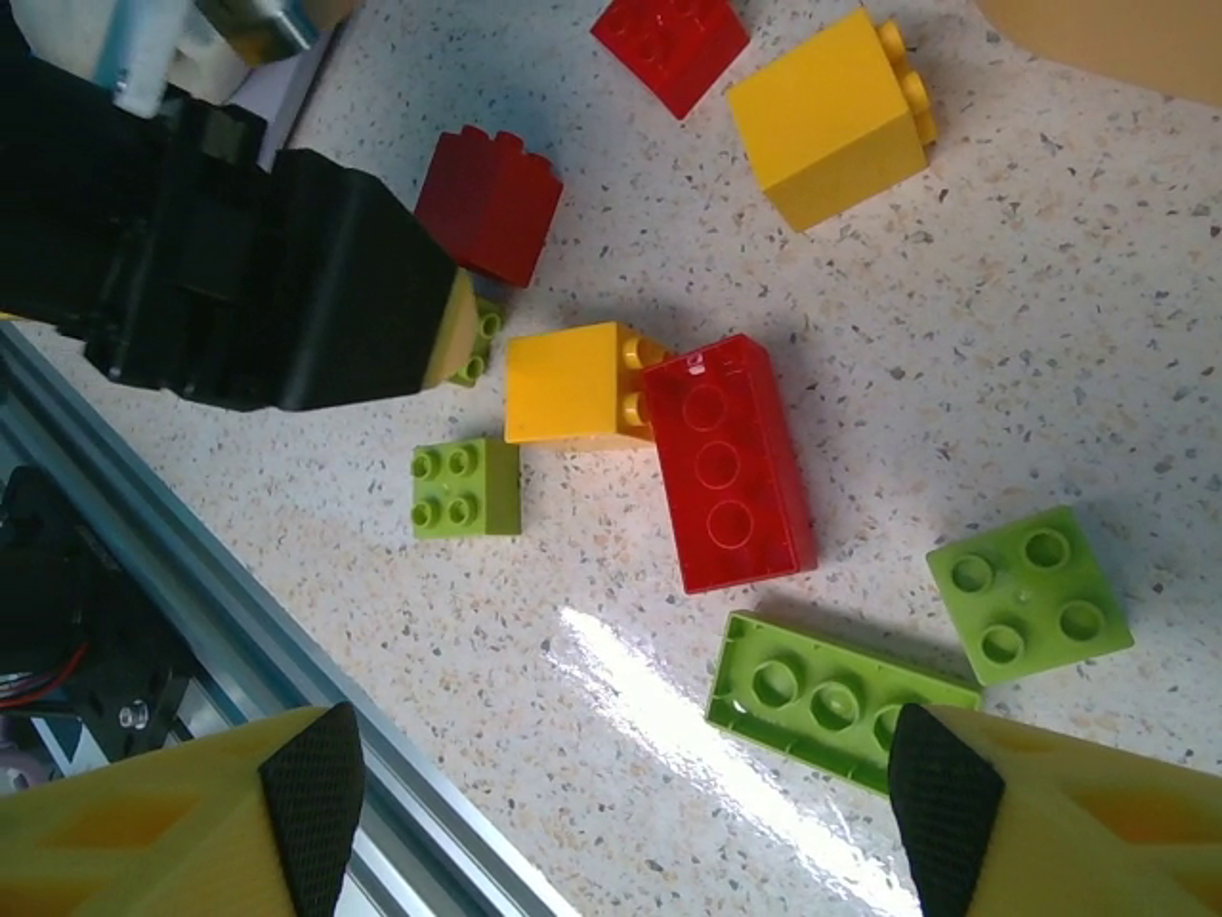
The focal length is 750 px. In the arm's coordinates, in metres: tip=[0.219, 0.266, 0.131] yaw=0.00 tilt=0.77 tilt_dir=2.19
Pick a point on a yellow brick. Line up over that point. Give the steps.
Yellow brick: pixel (833, 119)
Going straight down, the gripper lands at: (839, 654)
Error right in the picture ≈ 0.012 m
Error up in the picture ≈ 0.129 m
Picture right, in the arm's axes = (cos(yaw), sin(yaw)) = (cos(0.00), sin(0.00)) = (1.000, 0.000)
Picture up, in the arm's axes = (-sin(yaw), cos(yaw)) = (0.000, 1.000)
Move = error right · picture right + error up · picture up = 0.012 · (1.000, 0.000) + 0.129 · (0.000, 1.000) = (0.012, 0.129) m
Goal = tip + move = (0.219, 0.266) + (0.012, 0.129) = (0.231, 0.395) m
Length of the move = √(0.012² + 0.129²) = 0.130 m
Lined up already (within 0.02 m)? 0.130 ≥ 0.02, so no
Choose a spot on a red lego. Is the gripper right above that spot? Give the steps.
Red lego: pixel (736, 495)
Going straight down, the gripper lands at: (839, 654)
Error right in the picture ≈ -0.021 m
Error up in the picture ≈ 0.040 m
Picture right, in the arm's axes = (cos(yaw), sin(yaw)) = (cos(0.00), sin(0.00)) = (1.000, 0.000)
Picture up, in the arm's axes = (-sin(yaw), cos(yaw)) = (0.000, 1.000)
Move = error right · picture right + error up · picture up = -0.021 · (1.000, 0.000) + 0.040 · (0.000, 1.000) = (-0.021, 0.040) m
Goal = tip + move = (0.219, 0.266) + (-0.021, 0.040) = (0.198, 0.306) m
Length of the move = √((-0.021)² + 0.040²) = 0.045 m
Lined up (within 0.02 m)? 0.045 ≥ 0.02, so no
